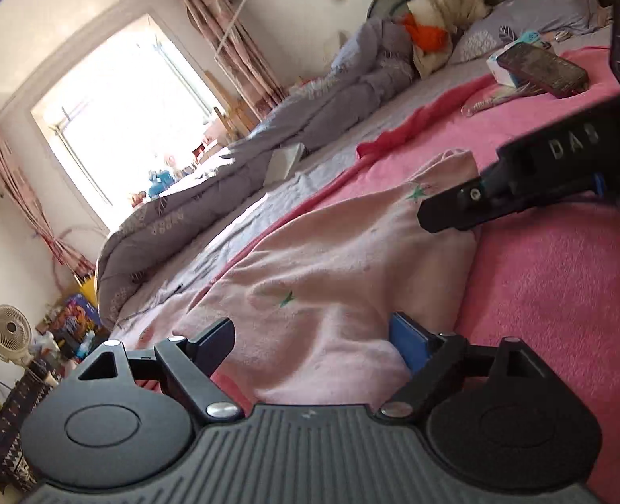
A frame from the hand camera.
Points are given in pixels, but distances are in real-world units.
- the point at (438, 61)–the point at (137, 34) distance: 266.0 centimetres
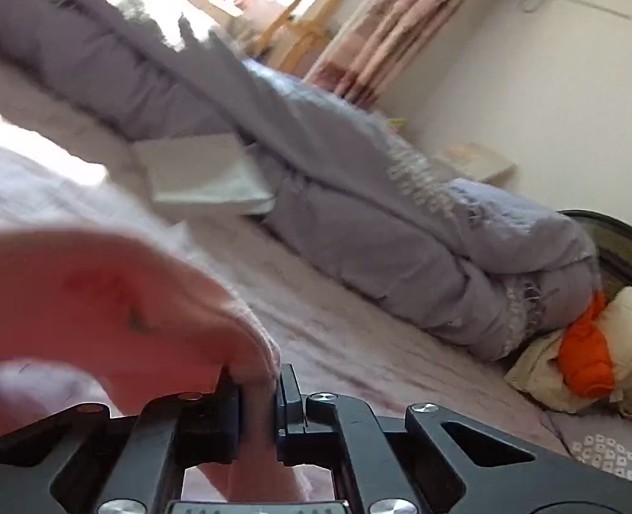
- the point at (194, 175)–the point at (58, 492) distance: 46.2 centimetres
